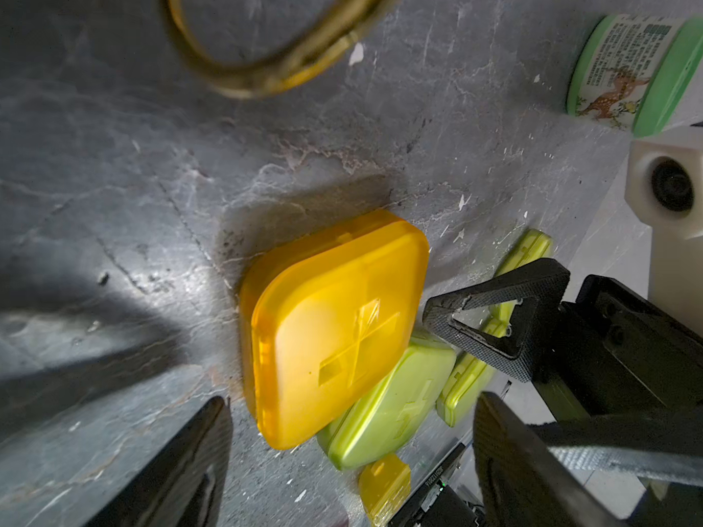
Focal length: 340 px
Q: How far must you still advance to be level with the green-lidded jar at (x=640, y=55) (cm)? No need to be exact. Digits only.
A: 15
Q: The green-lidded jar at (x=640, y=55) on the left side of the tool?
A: no
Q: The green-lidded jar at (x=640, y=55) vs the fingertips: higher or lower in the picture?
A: higher
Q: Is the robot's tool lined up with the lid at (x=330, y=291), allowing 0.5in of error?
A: no
